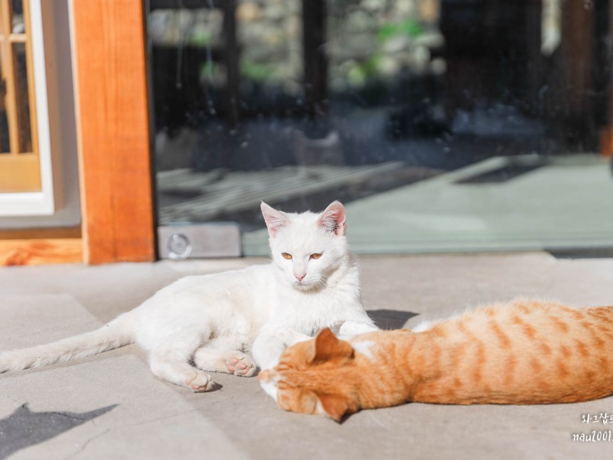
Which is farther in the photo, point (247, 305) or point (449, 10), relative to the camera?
point (449, 10)

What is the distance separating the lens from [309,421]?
2.31 m

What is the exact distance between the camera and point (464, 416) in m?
2.32

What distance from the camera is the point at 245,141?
4997mm

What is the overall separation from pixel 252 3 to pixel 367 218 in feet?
5.32

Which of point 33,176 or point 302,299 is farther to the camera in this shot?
point 33,176

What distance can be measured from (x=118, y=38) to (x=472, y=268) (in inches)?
98.8

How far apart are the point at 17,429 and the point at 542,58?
13.3 ft

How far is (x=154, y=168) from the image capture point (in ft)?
15.0

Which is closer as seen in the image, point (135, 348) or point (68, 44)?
point (135, 348)

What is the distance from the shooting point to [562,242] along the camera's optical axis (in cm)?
479

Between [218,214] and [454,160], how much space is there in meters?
1.69

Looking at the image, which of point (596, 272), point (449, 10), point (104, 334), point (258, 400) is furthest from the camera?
point (449, 10)

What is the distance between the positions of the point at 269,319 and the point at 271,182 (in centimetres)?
222

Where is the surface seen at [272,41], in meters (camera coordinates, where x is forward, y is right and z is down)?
(4.89, -0.23, -1.25)

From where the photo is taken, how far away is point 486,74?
16.4 ft

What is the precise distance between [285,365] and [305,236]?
67cm

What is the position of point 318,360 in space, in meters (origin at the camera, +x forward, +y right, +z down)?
(2.26, 0.04, 0.40)

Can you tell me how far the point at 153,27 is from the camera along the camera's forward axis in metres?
4.57

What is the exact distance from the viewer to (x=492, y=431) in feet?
7.28

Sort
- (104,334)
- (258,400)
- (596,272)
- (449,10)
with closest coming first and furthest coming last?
(258,400) → (104,334) → (596,272) → (449,10)

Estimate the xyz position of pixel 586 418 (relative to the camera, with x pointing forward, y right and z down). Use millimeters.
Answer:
(2286, 882, 591)

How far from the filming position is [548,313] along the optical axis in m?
2.52
